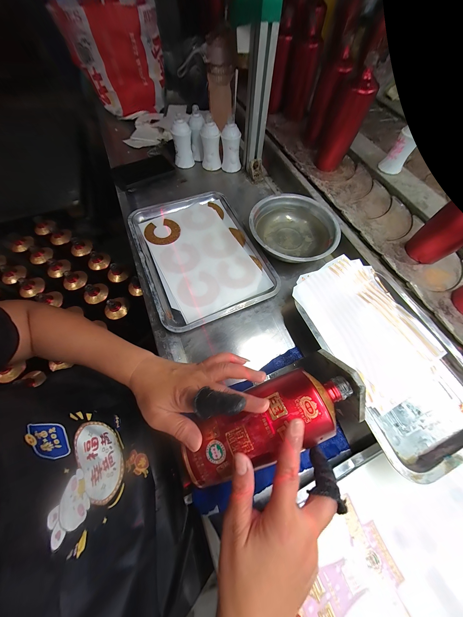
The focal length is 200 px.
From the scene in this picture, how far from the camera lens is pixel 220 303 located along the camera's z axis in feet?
1.304

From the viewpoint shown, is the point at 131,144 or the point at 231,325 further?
the point at 131,144

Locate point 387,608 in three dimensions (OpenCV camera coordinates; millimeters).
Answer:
(187, 359, 233)

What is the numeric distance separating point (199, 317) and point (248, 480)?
0.256 meters

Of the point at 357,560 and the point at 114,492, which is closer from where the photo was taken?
the point at 114,492

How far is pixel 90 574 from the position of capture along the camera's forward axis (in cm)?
16.5

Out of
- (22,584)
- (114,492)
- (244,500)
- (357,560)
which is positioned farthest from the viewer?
(357,560)

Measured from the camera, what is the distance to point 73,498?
176mm

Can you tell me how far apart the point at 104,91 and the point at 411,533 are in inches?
53.73

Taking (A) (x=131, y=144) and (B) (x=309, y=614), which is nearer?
(B) (x=309, y=614)

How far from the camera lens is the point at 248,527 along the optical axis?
6.75 inches

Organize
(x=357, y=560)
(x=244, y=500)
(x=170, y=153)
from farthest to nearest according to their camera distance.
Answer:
(x=170, y=153) > (x=357, y=560) > (x=244, y=500)

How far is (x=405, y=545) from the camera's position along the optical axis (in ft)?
0.855

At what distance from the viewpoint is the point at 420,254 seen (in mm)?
435

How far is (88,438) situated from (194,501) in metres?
0.150

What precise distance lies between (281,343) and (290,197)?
0.365m

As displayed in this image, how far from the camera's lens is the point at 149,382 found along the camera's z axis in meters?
0.237

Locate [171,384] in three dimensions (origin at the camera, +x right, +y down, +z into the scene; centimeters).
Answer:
(-7.2, 9.1, 23.2)

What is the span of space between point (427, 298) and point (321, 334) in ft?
0.848

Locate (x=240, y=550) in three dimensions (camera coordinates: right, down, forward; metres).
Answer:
(0.007, 0.201, 0.162)

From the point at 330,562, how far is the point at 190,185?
811 mm

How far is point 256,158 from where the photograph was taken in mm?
564

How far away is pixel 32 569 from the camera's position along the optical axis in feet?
0.419
